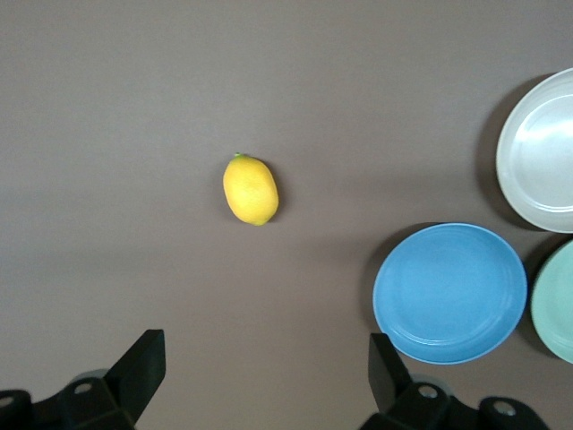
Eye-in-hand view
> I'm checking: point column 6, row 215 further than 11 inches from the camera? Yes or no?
Yes.
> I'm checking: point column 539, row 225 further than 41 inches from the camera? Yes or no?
No.
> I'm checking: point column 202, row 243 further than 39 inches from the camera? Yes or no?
No.
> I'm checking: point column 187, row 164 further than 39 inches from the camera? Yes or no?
No.
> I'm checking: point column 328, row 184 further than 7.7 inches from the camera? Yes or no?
Yes.
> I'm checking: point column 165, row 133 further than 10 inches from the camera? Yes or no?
Yes.
